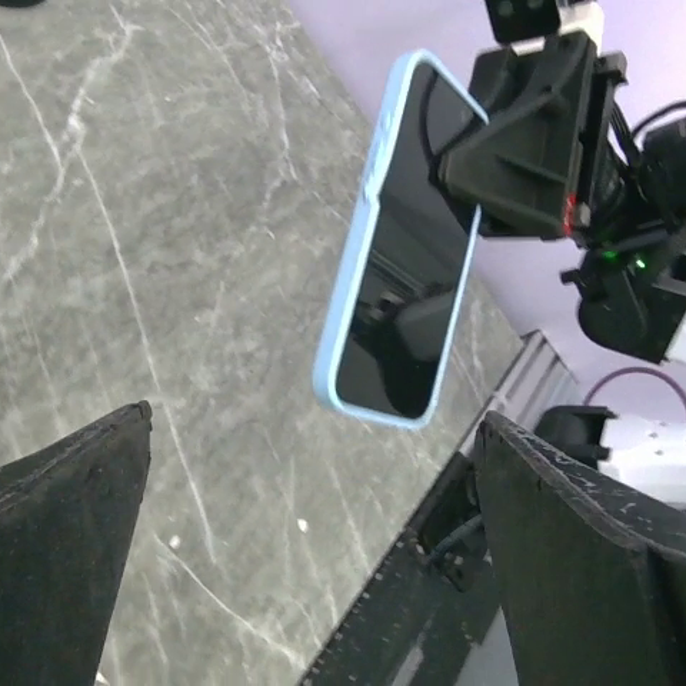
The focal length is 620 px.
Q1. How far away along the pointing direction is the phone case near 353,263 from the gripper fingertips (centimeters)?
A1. Approximately 9.3 cm.

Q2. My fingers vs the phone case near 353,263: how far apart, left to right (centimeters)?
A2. Right: 1.2 cm.

